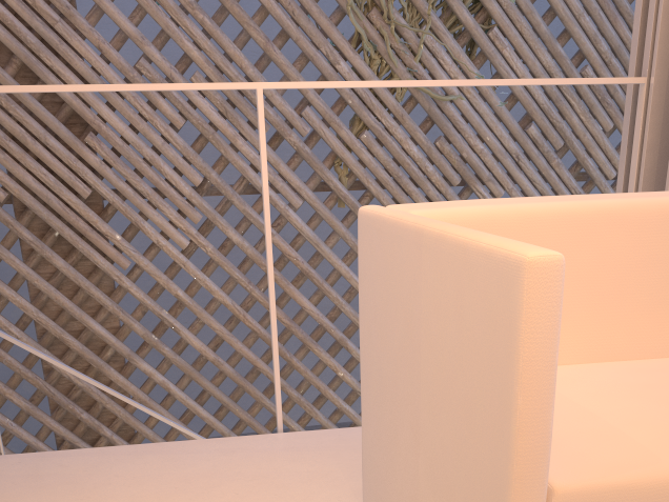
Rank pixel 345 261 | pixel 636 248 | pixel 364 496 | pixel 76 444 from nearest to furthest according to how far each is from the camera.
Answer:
pixel 636 248
pixel 364 496
pixel 76 444
pixel 345 261

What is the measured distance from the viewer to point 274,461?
123 centimetres

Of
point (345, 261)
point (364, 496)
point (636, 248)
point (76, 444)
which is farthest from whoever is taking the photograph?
point (345, 261)

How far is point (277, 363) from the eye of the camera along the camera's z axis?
1.37m

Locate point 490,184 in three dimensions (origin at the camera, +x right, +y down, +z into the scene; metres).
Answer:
(0.49, -0.19, 2.98)

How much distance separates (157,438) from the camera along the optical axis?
8.99ft

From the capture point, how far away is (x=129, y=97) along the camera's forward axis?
265 cm

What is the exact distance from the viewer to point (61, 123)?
261 cm

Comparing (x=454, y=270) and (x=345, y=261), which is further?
(x=345, y=261)

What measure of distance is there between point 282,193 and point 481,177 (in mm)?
642

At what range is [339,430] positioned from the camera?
1371mm

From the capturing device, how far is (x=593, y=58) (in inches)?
120

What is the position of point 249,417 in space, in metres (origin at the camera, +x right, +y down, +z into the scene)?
(-0.28, 0.51, 2.82)

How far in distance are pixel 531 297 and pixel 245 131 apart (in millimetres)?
2274

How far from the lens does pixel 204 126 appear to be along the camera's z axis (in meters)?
2.71

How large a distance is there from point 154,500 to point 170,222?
174cm

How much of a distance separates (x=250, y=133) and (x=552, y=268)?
2.27 m

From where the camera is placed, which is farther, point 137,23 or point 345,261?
point 345,261

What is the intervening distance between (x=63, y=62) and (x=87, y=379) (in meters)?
0.95

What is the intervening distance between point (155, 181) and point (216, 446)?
1.49m

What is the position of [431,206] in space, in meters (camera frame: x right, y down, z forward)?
(0.10, -0.04, 0.95)

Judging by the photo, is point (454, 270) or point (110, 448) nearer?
point (454, 270)

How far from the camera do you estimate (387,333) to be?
0.88 m
